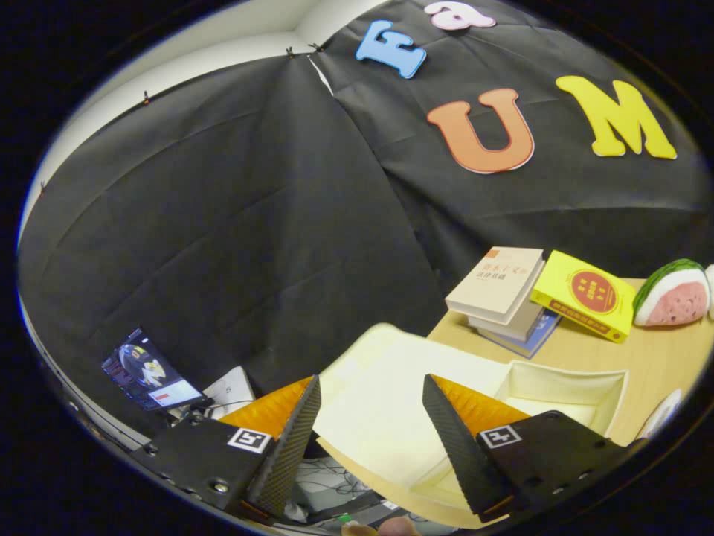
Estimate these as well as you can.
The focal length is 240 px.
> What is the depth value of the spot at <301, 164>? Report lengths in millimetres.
Approx. 769mm.
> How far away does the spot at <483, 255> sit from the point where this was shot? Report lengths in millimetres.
Approx. 805mm.
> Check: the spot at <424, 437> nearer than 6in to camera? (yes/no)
No.
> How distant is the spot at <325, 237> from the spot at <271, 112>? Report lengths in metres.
Approx. 0.626m.
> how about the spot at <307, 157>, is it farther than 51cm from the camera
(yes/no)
Yes.
